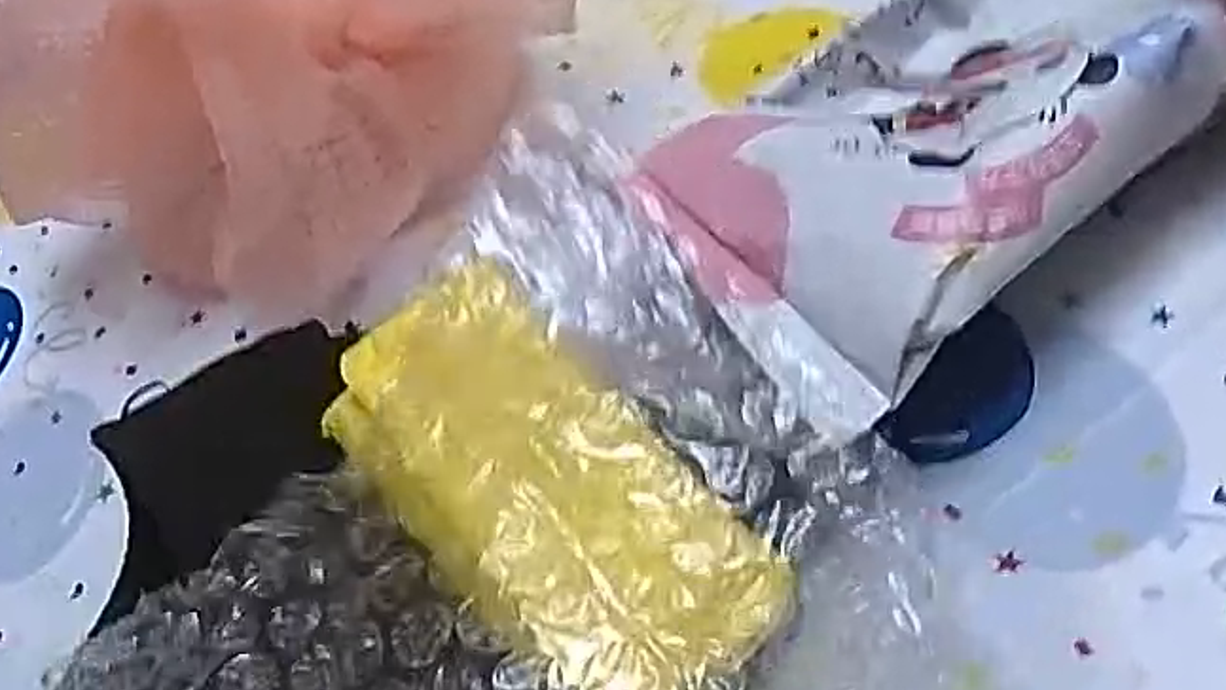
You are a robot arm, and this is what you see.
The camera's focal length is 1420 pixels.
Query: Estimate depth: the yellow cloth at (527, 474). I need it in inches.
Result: 8.6 inches
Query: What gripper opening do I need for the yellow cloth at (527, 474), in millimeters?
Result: 39 millimeters
